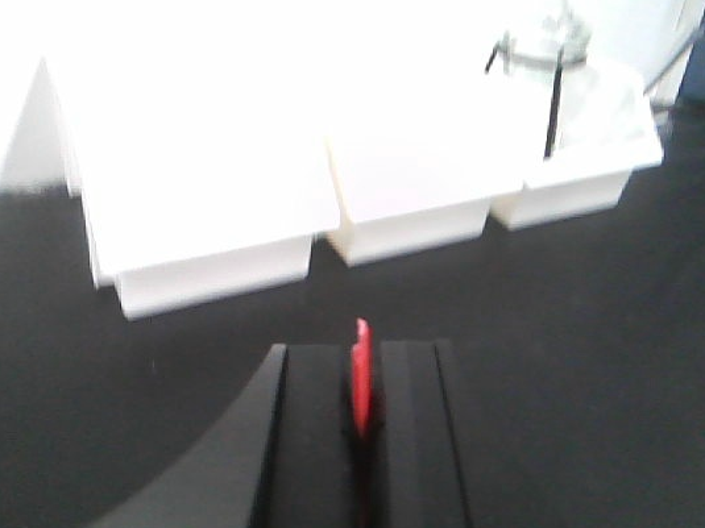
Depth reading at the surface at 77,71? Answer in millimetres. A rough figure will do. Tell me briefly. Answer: The surface at 77,71 sits 517 millimetres from the camera.
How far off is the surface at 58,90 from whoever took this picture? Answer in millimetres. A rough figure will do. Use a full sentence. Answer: Along the camera's viewing axis, the surface at 58,90 is 455 millimetres out.
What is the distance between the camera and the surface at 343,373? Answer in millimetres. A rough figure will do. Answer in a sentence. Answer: The camera's distance to the surface at 343,373 comes out to 105 millimetres.
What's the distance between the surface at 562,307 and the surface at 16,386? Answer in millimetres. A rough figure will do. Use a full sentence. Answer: The estimated distance from the surface at 16,386 to the surface at 562,307 is 355 millimetres.
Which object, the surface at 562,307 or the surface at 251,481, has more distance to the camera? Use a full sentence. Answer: For the surface at 562,307 versus the surface at 251,481, the deeper object is the surface at 562,307.
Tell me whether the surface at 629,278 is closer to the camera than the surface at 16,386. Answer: No.
